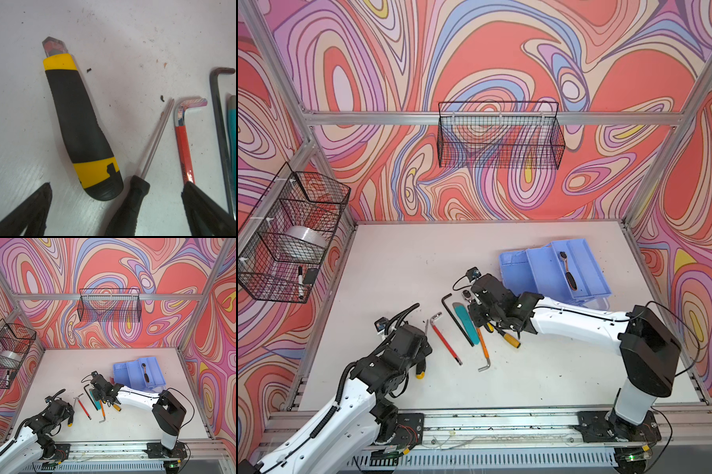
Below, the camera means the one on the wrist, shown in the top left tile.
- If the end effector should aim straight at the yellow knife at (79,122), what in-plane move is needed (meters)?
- left by 0.033 metres, up by 0.027 metres
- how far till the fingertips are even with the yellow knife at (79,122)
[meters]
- 0.047 metres
